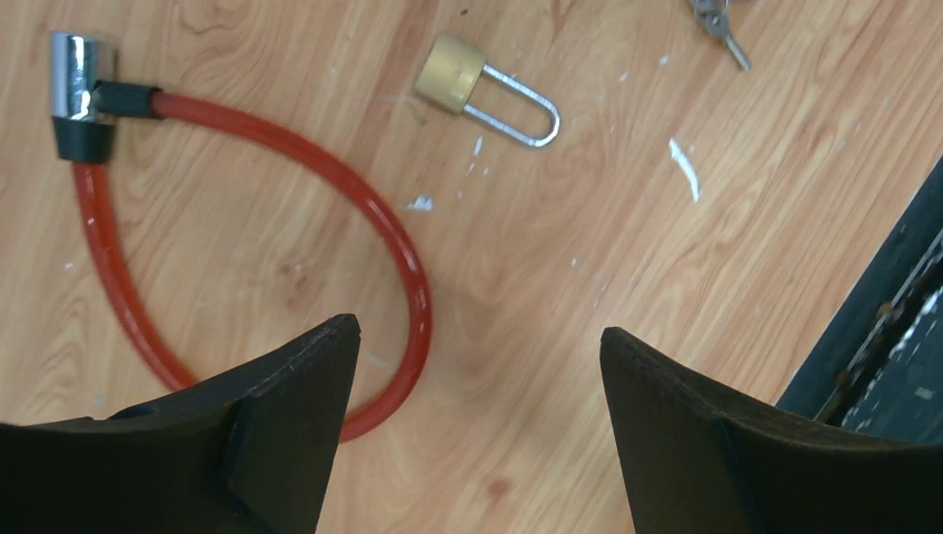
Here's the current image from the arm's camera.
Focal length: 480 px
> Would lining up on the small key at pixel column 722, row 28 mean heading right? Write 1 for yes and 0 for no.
1
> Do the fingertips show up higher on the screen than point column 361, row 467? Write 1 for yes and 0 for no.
1.
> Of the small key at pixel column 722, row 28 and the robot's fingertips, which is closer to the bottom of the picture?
The robot's fingertips are nearer the bottom of the picture than the small key at pixel column 722, row 28.
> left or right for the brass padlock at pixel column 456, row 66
Looks like left.
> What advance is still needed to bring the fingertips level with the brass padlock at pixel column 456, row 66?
Approximately 14.0cm.
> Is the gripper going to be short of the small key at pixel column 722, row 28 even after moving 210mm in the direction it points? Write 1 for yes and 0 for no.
0
